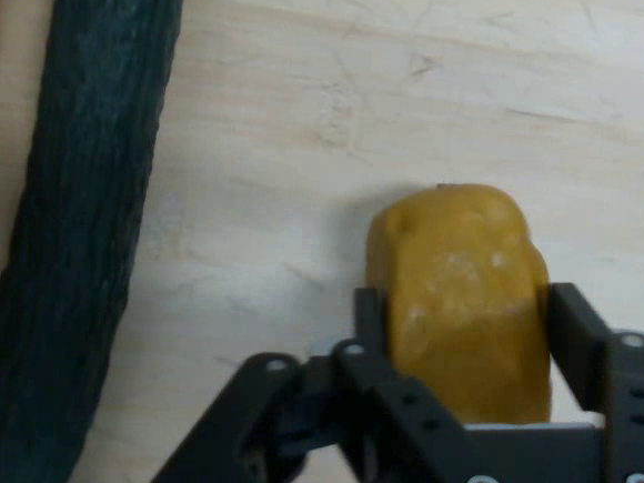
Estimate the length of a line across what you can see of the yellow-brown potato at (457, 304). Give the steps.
Real span ≈ 4.5 cm
Edges: (386, 306), (547, 303)
Span in pixels = sqrt((547 - 386)^2 + (306 - 303)^2) = 161 px
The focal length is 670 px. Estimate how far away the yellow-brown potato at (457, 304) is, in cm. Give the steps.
Distance = focal length * real span / span in pixels = 670 * 4.5 / 161 = 18.7 cm
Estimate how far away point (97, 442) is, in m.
0.216
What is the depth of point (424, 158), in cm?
25.0
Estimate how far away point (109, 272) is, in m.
0.197
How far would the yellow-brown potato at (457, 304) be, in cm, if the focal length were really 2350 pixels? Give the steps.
Distance = focal length * real span / span in pixels = 2350 * 4.5 / 161 = 65.7 cm
